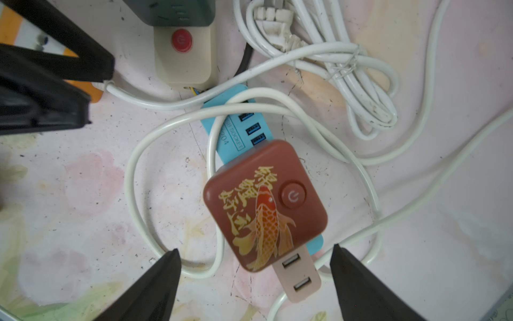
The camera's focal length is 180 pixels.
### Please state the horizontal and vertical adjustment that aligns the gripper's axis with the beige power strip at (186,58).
Left: 2.3 inches / up: 3.5 inches

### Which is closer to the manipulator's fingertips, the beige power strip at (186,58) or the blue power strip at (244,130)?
The blue power strip

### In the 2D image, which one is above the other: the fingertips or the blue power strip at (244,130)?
The blue power strip at (244,130)

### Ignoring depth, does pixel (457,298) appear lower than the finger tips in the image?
Yes

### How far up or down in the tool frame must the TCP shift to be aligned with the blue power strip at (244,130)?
Up: 1.5 inches

